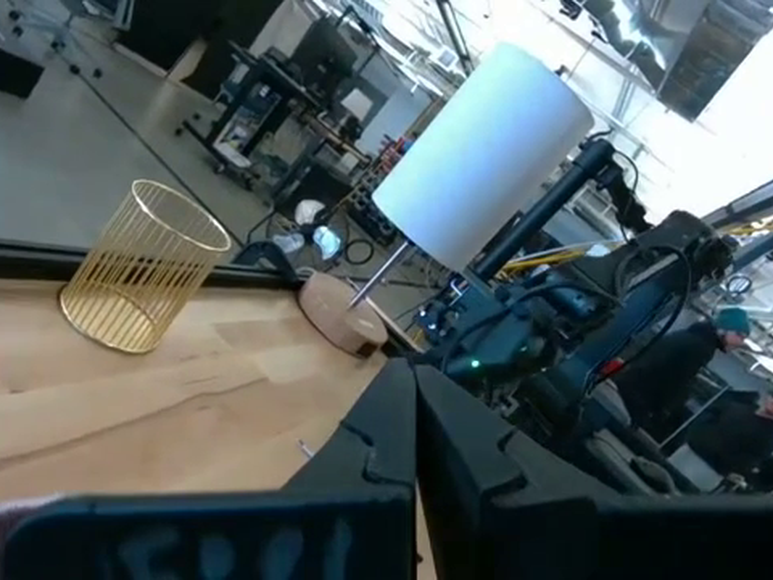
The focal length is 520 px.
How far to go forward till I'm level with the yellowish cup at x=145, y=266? 24.6 cm
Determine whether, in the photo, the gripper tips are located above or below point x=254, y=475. Above
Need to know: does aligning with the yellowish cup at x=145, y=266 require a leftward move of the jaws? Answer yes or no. Yes
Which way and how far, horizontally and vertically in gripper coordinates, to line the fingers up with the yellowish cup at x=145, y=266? 16.5 cm to the left, then 4.8 cm down
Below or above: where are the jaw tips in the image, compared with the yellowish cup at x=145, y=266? Below
